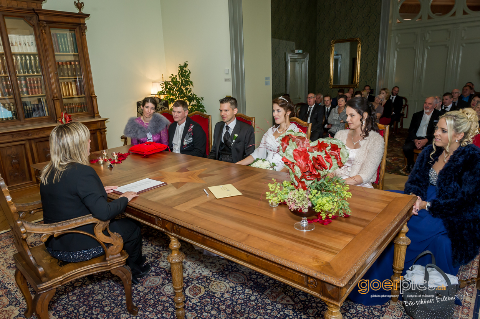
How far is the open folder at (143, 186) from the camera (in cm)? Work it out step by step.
Opposite edges: (113, 190), (167, 183)
True size ≈ 37.9 cm
Size in pixels = √((167 − 113)² + (190 − 183)²) = 54 px
Focal length ≈ 310 px
Depth = focal length × true size ÷ size in pixels = 310 × 37.9 ÷ 54 = 217.6 cm
